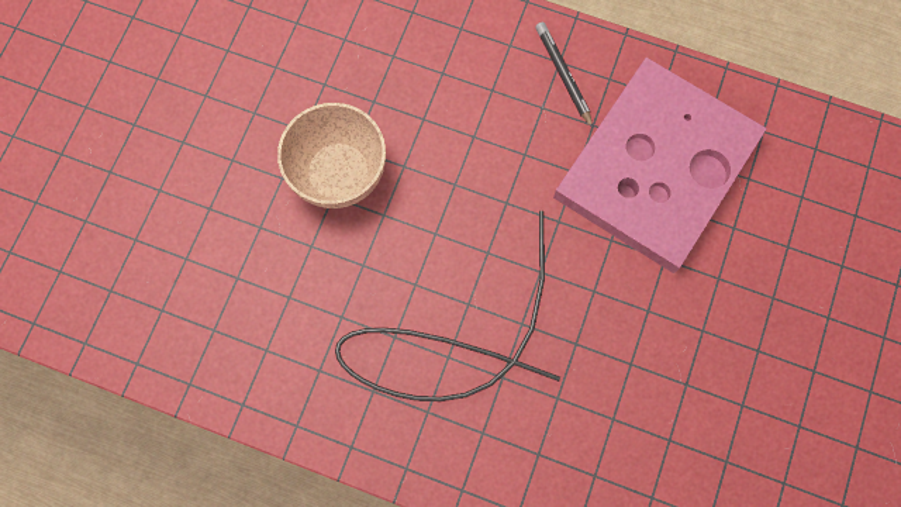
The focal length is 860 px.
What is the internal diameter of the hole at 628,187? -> 2 cm
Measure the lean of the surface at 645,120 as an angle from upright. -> 90 deg
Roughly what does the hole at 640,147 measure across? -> 3 cm
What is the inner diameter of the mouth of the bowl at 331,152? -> 10 cm
